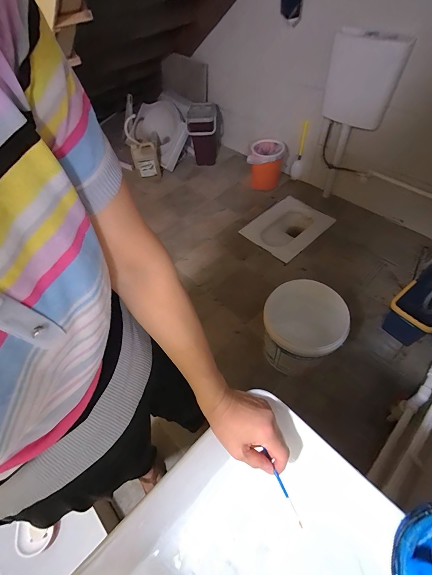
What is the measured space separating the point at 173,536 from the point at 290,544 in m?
0.169

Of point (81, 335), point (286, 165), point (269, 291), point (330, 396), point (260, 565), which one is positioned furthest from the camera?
point (286, 165)

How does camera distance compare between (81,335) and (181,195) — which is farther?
(181,195)

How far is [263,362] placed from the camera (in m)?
1.333

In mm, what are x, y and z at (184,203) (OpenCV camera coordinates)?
(-240, -648, 2158)

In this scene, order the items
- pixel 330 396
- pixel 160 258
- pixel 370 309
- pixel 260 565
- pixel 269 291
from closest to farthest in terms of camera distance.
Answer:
pixel 160 258 → pixel 260 565 → pixel 330 396 → pixel 370 309 → pixel 269 291

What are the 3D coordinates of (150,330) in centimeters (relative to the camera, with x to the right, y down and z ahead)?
(-8.4, 5.5, 36.4)

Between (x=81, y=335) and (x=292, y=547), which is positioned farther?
(x=292, y=547)

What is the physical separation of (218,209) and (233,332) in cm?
103.8

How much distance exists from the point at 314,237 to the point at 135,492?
162.0 centimetres

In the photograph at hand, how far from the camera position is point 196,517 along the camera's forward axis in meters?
0.425

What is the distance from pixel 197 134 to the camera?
2116 mm

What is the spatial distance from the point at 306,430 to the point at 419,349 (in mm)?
1079

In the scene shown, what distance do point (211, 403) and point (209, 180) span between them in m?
2.120

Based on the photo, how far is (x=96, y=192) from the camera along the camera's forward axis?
0.247 metres

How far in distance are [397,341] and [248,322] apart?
2.220 feet

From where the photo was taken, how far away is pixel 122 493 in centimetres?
103.1

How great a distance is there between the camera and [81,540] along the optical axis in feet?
2.764

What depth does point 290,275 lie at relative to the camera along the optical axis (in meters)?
1.615

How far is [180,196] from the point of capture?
2.173 meters

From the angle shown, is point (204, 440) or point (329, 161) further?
point (329, 161)

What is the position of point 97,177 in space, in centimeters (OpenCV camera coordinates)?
(-10.4, -9.6, 24.5)

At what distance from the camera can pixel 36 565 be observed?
32.18 inches
